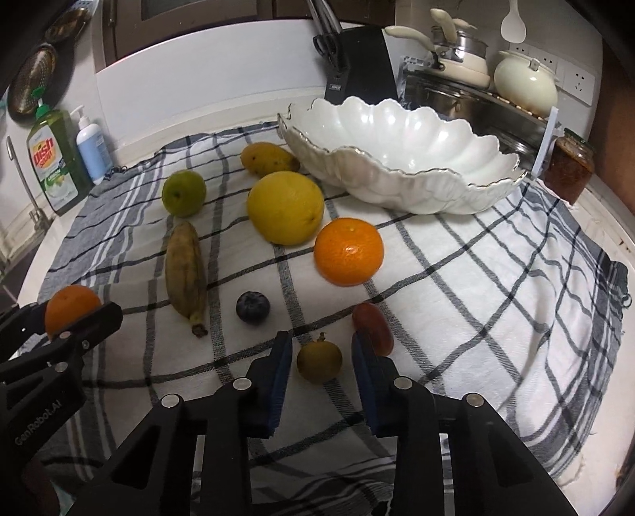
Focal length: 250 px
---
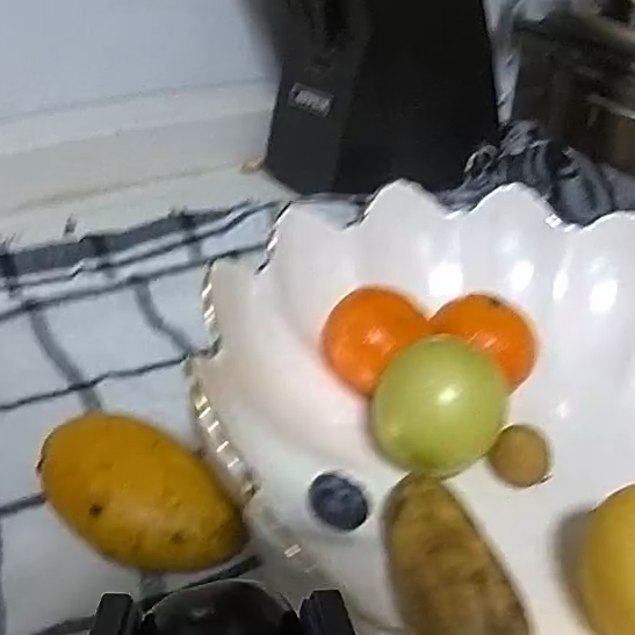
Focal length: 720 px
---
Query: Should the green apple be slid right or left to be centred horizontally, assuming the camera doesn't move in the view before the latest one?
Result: Right
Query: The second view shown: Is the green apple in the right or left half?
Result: Right
